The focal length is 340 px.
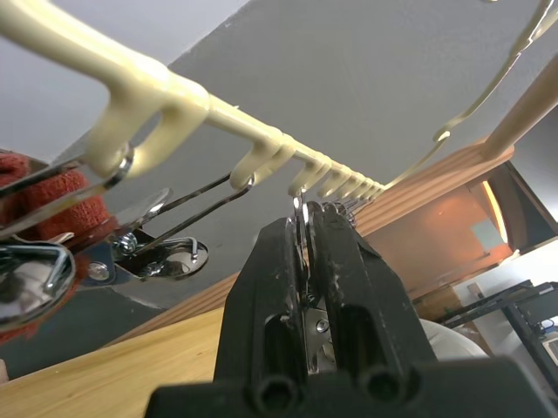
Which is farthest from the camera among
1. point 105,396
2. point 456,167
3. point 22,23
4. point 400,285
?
point 456,167

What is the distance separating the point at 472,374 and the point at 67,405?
0.316 m

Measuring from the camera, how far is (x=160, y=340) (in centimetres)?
38.1

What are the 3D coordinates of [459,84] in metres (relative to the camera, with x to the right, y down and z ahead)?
(0.296, -0.205, 0.558)

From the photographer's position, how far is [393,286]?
67 millimetres

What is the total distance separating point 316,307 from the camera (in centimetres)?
8.0

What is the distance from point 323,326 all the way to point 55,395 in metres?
0.278

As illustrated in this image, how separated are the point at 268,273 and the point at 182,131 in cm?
3.6

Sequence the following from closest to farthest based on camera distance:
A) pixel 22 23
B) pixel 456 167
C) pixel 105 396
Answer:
1. pixel 22 23
2. pixel 105 396
3. pixel 456 167

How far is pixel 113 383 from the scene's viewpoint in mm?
307

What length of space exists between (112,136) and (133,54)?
0.018m

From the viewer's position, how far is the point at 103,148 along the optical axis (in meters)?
0.072

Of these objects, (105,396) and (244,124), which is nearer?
(244,124)

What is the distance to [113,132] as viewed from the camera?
2.70 inches

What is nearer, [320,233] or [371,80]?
[320,233]

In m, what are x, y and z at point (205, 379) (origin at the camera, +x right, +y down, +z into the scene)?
(-0.086, 0.199, 0.403)

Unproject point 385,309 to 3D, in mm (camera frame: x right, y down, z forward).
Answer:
(20, 18, 63)

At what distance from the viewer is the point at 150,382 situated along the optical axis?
1.112ft

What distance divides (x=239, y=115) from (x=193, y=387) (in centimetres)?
5.9

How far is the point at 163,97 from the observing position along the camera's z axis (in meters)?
0.065

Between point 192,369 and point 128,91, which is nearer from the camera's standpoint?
point 128,91

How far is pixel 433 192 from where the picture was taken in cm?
45.7
